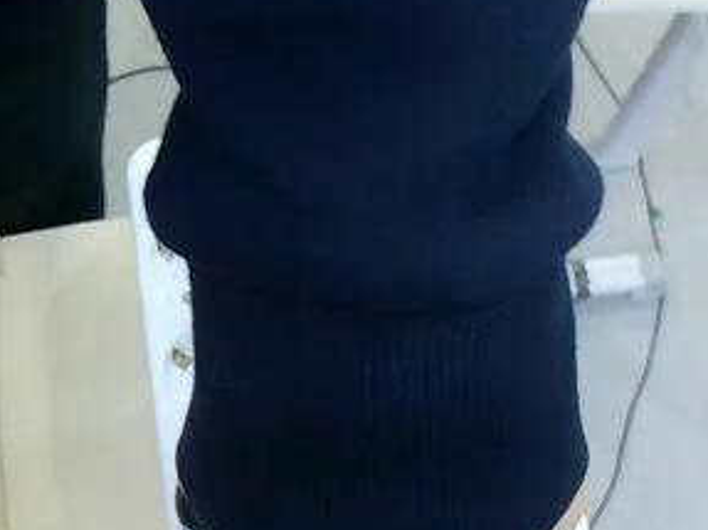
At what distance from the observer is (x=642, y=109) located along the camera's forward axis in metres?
0.842

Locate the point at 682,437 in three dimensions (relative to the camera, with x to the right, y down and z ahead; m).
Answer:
(0.520, 0.256, 1.324)

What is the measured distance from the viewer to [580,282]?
135.9 cm

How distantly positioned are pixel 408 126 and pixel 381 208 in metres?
0.016

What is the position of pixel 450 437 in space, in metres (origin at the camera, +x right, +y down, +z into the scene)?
(0.019, 0.033, 0.169)

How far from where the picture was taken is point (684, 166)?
1.511 m

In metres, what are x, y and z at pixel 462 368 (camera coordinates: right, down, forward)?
(0.021, 0.019, 0.166)

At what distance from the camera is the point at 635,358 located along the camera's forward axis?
1366mm

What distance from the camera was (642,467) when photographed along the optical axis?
51.21 inches

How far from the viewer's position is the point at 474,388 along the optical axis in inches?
6.59

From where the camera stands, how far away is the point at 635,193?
1478 millimetres

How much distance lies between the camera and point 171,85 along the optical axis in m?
1.512

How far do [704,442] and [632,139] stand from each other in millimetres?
644

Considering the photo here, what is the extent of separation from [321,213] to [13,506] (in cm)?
21.2

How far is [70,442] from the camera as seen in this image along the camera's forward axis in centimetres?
31.4
